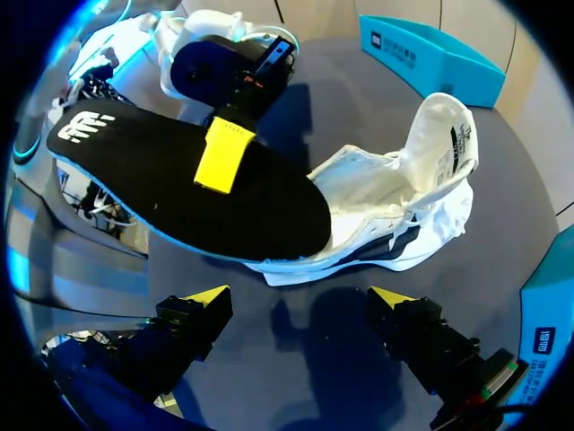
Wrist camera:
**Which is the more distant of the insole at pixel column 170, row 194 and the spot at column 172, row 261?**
The spot at column 172, row 261.

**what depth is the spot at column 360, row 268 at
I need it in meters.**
About 0.208 metres.

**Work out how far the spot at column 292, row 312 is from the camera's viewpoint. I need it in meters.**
About 0.206 metres.

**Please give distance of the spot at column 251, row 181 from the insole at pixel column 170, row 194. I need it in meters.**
About 0.049 metres.

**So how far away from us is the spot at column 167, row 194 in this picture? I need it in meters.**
About 0.075 metres.

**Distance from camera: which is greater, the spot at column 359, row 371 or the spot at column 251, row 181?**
The spot at column 359, row 371.

